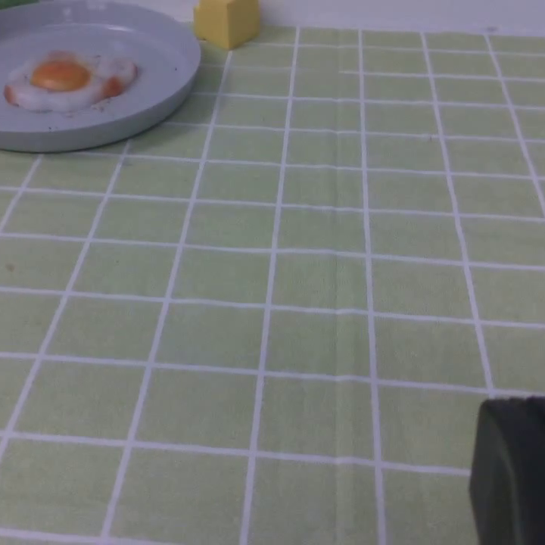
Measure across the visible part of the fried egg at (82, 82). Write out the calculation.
Actual size ≈ 8.1 cm
Endpoints: (8, 80), (130, 84)
Size in the image = √((130 - 8)² + (84 - 80)²) = 122 px
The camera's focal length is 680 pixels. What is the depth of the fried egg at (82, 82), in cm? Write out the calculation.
Depth = focal length × actual size / size in the image = 680 × 8.1 / 122 = 45.1 cm
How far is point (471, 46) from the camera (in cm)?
51.6
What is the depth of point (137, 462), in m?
0.261
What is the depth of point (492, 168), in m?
0.402
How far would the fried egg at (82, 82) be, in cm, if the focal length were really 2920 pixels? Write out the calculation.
Depth = focal length × actual size / size in the image = 2920 × 8.1 / 122 = 193.9 cm
